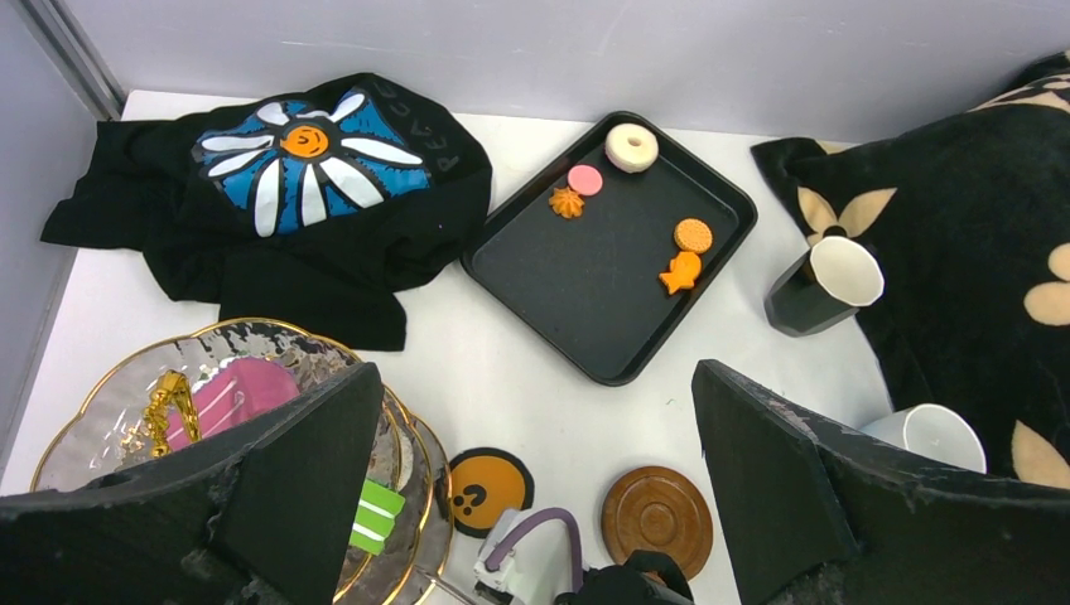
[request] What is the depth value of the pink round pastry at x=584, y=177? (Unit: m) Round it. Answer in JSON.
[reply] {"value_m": 0.69}
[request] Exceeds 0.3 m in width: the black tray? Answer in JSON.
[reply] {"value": false}
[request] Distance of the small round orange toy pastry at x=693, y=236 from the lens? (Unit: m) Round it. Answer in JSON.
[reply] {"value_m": 0.67}
